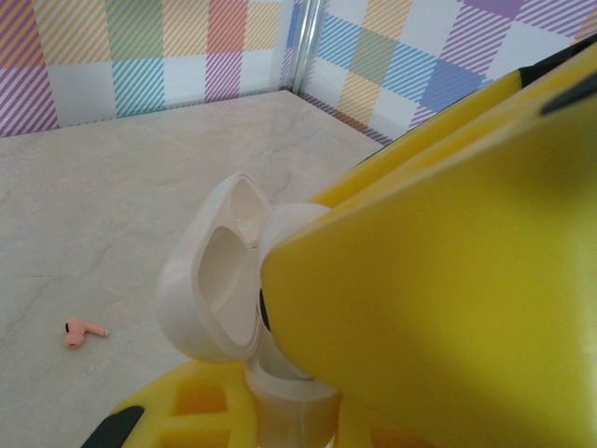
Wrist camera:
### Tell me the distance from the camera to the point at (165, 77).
About 0.621 meters.

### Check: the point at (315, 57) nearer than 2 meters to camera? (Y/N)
Y.

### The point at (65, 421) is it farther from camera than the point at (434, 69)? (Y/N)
N.

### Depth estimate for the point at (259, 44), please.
About 0.741 meters.

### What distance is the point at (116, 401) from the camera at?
About 0.265 meters.

